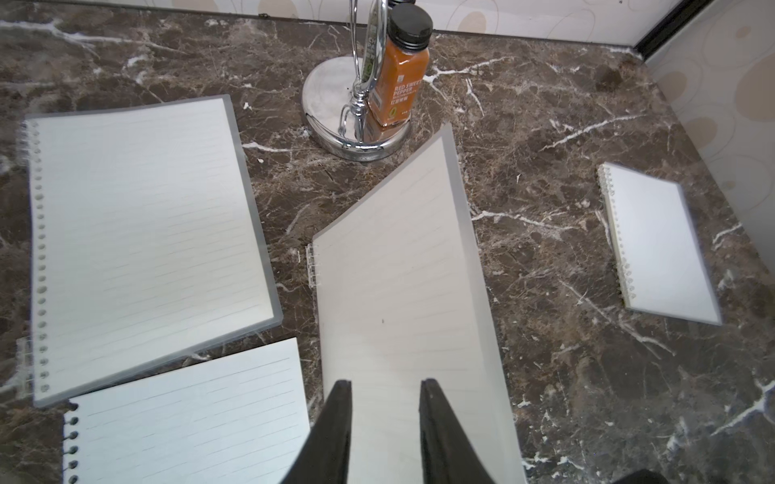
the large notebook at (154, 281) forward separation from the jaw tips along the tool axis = 15 centimeters
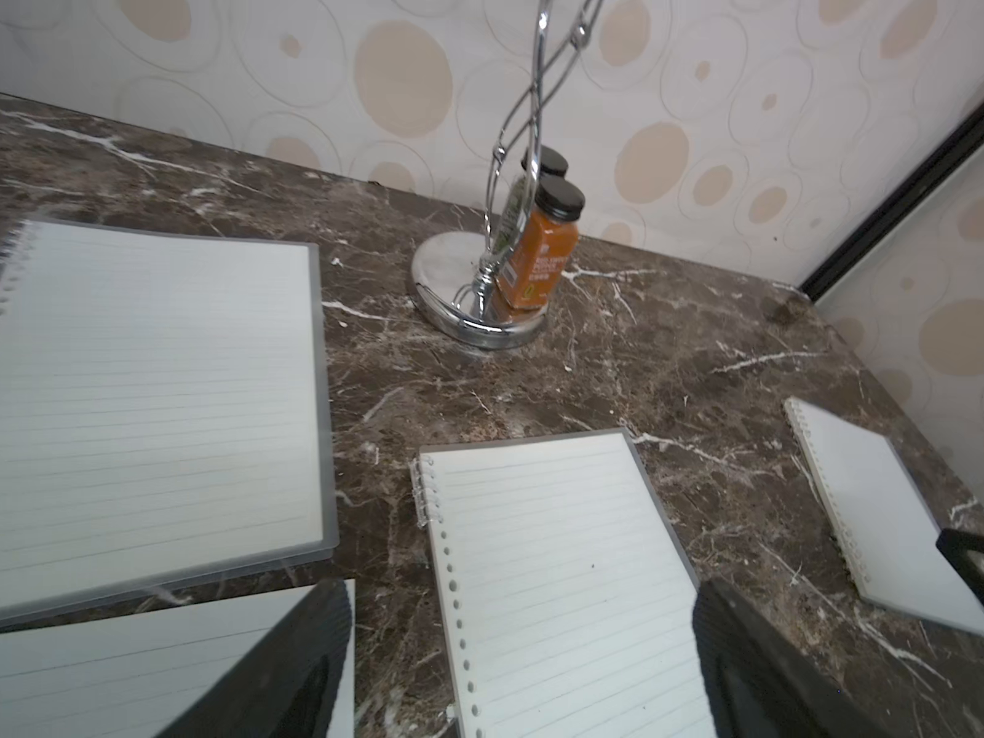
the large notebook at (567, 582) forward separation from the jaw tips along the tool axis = 12 centimeters
